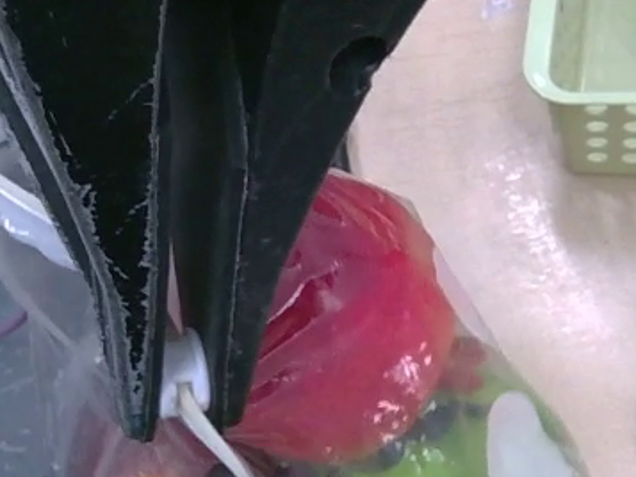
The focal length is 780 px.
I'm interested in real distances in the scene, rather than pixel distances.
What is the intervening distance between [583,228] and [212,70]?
308mm

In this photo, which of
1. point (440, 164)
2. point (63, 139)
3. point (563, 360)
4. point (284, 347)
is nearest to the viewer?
point (63, 139)

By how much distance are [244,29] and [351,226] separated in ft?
0.279

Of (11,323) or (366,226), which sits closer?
(366,226)

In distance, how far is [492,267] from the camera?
14.95 inches

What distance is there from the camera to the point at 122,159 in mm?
96

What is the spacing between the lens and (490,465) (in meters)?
0.178

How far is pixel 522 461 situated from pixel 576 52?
258 mm

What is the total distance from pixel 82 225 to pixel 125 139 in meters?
0.016

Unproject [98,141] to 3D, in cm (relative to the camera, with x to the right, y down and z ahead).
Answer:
(-2.7, -1.2, 9.3)

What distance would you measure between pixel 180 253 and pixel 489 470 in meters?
0.096

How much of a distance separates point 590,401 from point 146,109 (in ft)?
0.986

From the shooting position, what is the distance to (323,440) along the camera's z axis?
168 millimetres

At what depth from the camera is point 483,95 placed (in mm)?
417

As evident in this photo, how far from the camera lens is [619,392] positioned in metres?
0.340

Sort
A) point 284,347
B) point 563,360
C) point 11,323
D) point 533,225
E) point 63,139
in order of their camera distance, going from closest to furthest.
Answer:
point 63,139 < point 284,347 < point 563,360 < point 533,225 < point 11,323

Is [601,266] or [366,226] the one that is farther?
[601,266]

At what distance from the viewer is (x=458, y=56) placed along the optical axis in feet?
1.413

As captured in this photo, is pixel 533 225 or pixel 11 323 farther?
pixel 11 323

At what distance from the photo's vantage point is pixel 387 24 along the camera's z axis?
93mm

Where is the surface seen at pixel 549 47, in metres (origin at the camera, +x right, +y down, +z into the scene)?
(0.092, -0.076, 0.319)

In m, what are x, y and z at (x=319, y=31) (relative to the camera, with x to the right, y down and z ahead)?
(0.000, -0.024, 0.090)

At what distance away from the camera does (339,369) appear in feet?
0.541
